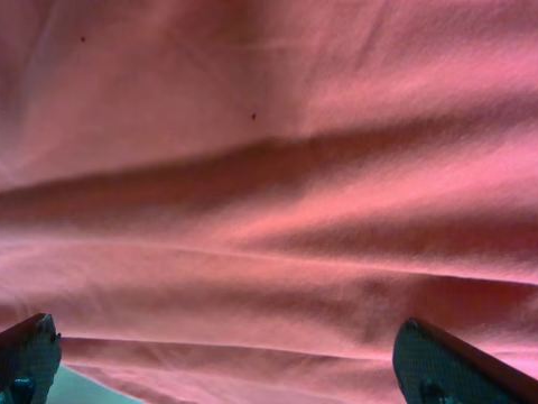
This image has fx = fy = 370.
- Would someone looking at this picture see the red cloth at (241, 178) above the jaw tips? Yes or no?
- Yes.
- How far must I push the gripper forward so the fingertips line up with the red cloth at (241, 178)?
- 7.3 centimeters.
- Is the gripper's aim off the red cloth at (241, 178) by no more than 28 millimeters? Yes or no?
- Yes.
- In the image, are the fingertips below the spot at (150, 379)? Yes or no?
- No.
